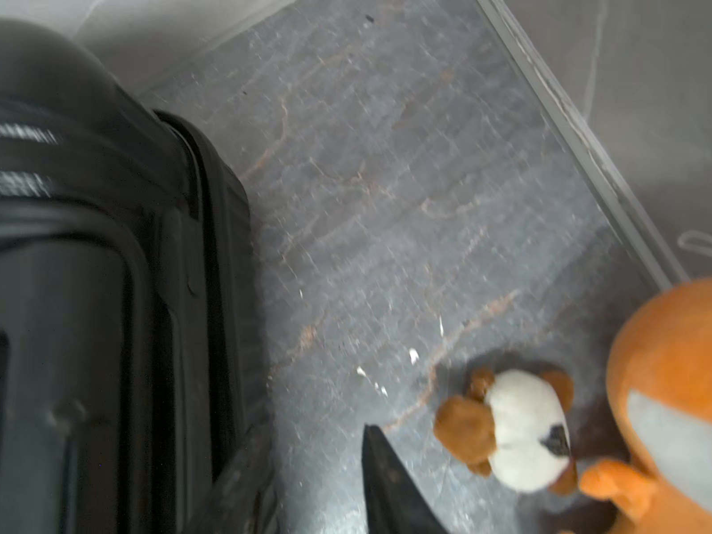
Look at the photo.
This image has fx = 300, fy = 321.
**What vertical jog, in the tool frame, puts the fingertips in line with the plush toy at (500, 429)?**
down by 101 mm

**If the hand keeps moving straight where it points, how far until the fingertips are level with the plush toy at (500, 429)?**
79 mm

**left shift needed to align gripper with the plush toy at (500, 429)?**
no

